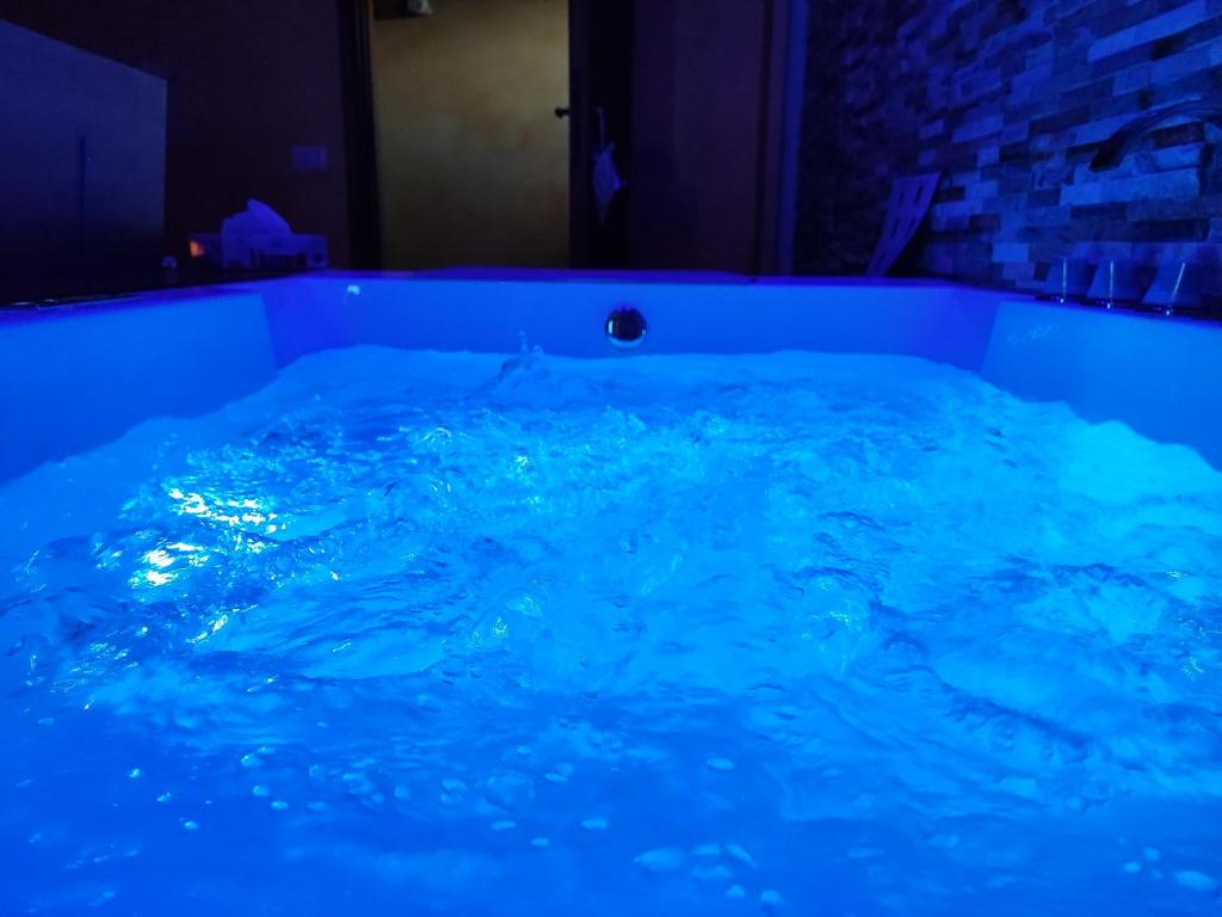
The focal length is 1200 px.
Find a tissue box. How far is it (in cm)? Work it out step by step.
Pixel: (260, 251)
Edge pixels: (191, 247), (326, 253)
Size in the image = sqrt((326 - 191)^2 + (253 - 247)^2) = 135 px
Real size: about 22.0 cm
Depth = focal length * real size / size in the image = 1200 * 22.0 / 135 = 195.6 cm
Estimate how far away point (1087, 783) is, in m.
0.708
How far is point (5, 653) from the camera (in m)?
0.781
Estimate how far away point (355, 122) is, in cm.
253.4
